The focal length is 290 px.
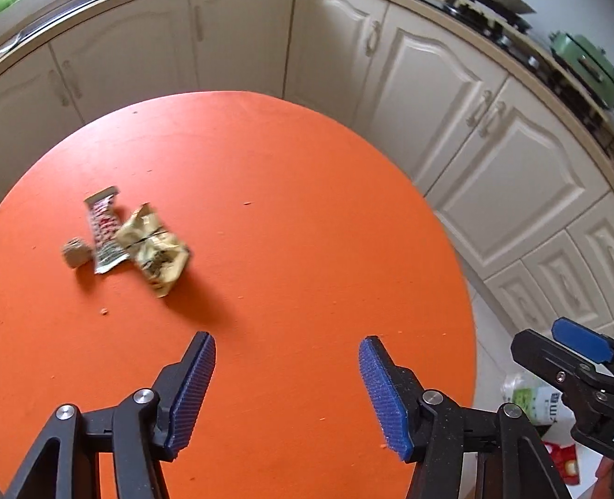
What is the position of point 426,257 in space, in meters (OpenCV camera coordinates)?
(0.119, 0.007, 0.271)

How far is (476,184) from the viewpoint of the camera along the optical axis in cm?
81.7

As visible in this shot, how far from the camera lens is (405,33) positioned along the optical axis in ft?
2.137

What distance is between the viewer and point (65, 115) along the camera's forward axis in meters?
0.561

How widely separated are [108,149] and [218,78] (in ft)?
2.786

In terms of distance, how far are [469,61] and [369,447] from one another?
0.877 metres

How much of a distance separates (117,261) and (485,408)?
1.281 m

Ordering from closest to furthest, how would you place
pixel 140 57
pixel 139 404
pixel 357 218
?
1. pixel 139 404
2. pixel 357 218
3. pixel 140 57

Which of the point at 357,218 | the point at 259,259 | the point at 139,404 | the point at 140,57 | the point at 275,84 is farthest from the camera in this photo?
the point at 275,84

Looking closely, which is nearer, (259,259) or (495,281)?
(259,259)

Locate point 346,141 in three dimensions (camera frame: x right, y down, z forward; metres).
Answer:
(0.049, -0.128, 0.323)

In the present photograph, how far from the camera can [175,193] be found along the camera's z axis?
10.11 inches

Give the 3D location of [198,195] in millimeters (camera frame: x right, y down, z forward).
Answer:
(-103, -53, 259)

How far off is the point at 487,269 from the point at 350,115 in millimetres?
805

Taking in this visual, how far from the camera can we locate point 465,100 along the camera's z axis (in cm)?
66.8

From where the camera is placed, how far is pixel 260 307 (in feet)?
0.734

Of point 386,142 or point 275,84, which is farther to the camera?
point 275,84

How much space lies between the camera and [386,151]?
3.416 feet

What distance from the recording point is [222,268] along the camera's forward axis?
0.232 meters

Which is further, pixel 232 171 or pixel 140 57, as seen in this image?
pixel 140 57

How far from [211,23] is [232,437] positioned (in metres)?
1.061

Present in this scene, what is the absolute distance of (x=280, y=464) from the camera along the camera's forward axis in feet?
0.567

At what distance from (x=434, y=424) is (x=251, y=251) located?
20.2 cm
